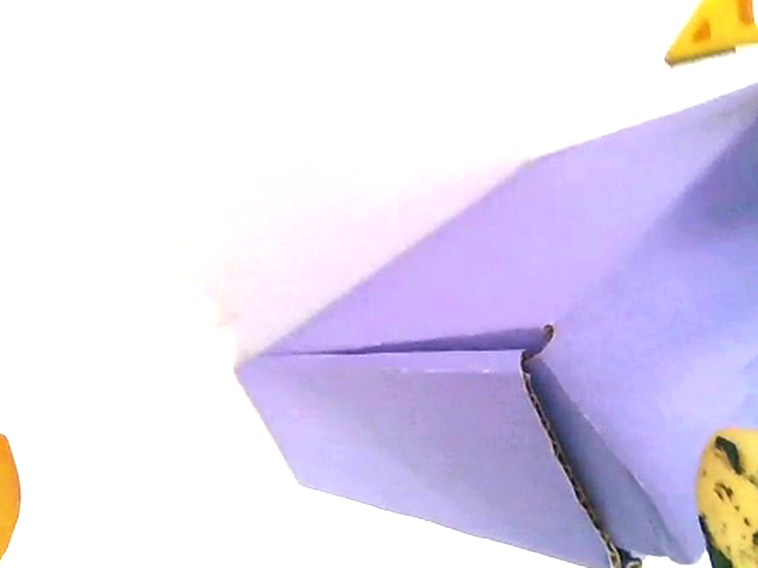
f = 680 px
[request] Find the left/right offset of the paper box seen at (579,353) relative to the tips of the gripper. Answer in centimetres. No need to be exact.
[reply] 3 to the right
